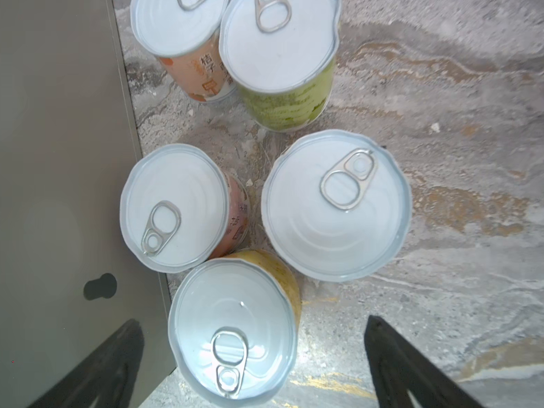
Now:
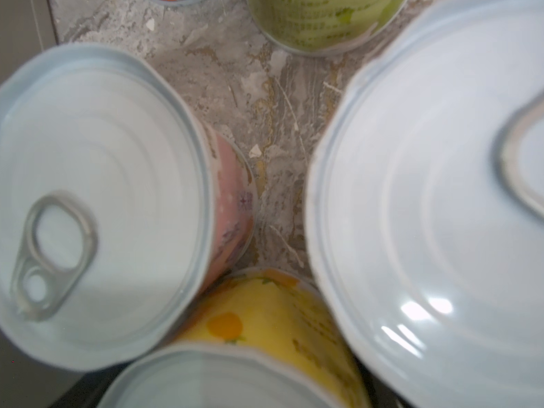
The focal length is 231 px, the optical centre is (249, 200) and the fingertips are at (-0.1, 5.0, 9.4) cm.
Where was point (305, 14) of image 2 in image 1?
[271, 119]
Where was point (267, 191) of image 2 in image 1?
[256, 204]
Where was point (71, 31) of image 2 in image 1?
[143, 114]
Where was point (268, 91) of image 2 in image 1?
[256, 150]
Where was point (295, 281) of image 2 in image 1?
[269, 254]
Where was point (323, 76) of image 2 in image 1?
[285, 142]
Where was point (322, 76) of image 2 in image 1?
[285, 143]
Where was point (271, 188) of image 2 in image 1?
[258, 203]
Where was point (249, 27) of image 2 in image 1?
[245, 116]
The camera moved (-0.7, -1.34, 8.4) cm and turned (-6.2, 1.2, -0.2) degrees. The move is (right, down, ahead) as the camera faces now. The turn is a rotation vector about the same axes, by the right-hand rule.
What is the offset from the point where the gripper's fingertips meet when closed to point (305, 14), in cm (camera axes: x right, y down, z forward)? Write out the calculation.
Same point in image 1: (271, 119)
Lens distortion: small
Without the rotation = (271, 119) rotated by (6.2, -1.2, 0.2) degrees = (267, 90)
Shift in y = 90 - 14 = 76 px
Pixels from centre = 90 - 200 = -110 px
Depth = (focal length * move down - pixels from centre * move ahead) / shift = (231 * (-1.34) - (-110) * 8.4) / 76 = (-309.54 - (-924)) / 76 = 614.46 / 76 = 8.1 cm
Right of the camera: about 2.0 cm
Down from the camera: about -6.1 cm
From the fingertips = (right, down, depth) - fingertips = (2.0, -6.1, 8.1) - (-0.1, 5.0, 9.4) = (2.1, -11.1, -1.3) cm
Between the fingers? no
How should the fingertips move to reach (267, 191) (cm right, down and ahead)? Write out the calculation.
Same point in image 1: (256, 204)
Lens distortion: small
Without the rotation = (256, 204) rotated by (6.2, -1.2, 0.2) degrees = (251, 179)
Shift in x = 251 - 267 = -16 px
Pixels from centre = 251 - 249 = 2 px
Depth = (focal length * move right - pixels from centre * move ahead) / shift = (231 * (-0.7) - 2 * 8.4) / (-16) = (-161.7 - 16.8) / (-16) = -178.5 / (-16) = 11.2 cm
Right of the camera = (x - centre x) * depth / focal length = (267 - 249) * 11.2 / 231 = 0.9 cm
Down from the camera = (y - centre y) * depth / focal length = (191 - 200) * 11.2 / 231 = -0.4 cm
From the fingertips = (right, down, depth) - fingertips = (0.9, -0.4, 11.2) - (-0.1, 5.0, 9.4) = (1.0, -5.4, 1.8) cm
Between the fingers? no
